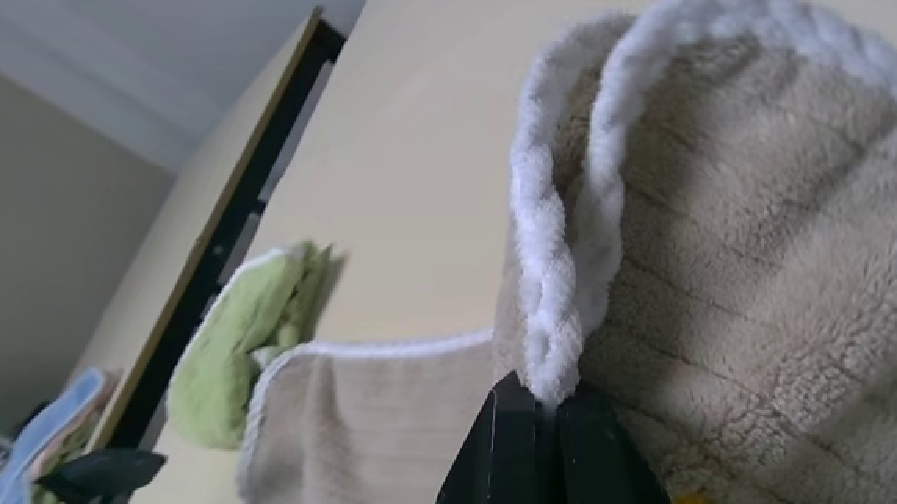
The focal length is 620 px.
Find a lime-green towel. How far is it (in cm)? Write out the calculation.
Position in the image: (257, 318)
Opposite edges: (186, 439), (306, 242)
Size in pixels = sqrt((306 - 186)**2 + (439 - 242)**2) = 231 px
True size ~ 17.8 cm
Depth = focal length * true size / size in pixels = 620 * 17.8 / 231 = 47.8 cm
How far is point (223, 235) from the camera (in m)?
1.168
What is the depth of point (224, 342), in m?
0.458
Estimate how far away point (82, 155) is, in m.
2.270
